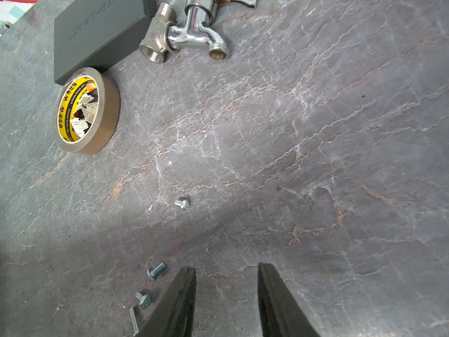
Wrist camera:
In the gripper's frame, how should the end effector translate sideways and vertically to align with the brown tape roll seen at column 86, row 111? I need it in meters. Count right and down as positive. -0.168, -0.041
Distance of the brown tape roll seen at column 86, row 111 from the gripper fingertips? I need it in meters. 0.244
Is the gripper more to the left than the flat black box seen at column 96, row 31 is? no
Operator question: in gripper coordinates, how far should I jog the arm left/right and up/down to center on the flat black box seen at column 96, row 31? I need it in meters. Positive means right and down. -0.164, -0.122
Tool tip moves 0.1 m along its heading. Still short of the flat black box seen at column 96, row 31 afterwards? yes
